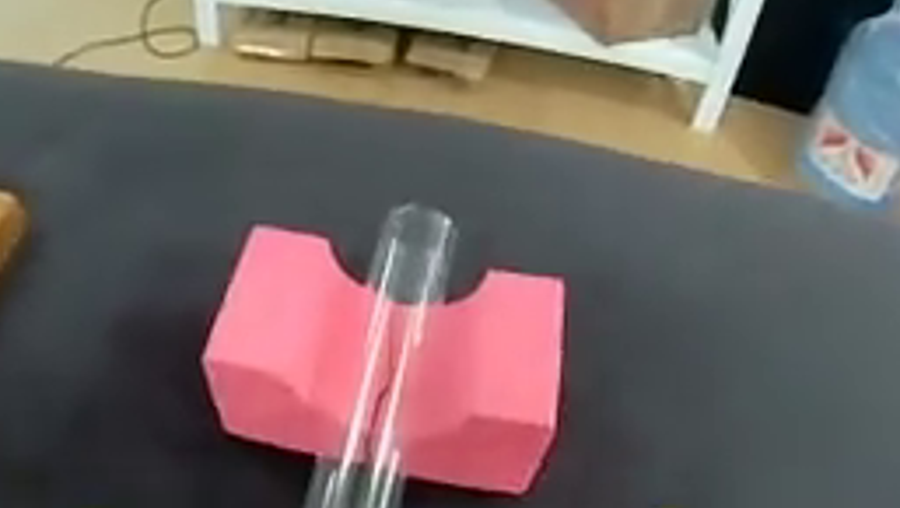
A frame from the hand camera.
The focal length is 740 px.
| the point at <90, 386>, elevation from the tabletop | 0.0cm. |
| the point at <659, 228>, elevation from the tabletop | 0.0cm. |
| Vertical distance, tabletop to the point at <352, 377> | 2.6cm. |
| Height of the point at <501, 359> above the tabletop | 4.0cm. |
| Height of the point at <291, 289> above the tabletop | 3.8cm. |
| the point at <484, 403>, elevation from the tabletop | 3.9cm. |
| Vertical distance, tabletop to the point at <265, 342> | 3.7cm. |
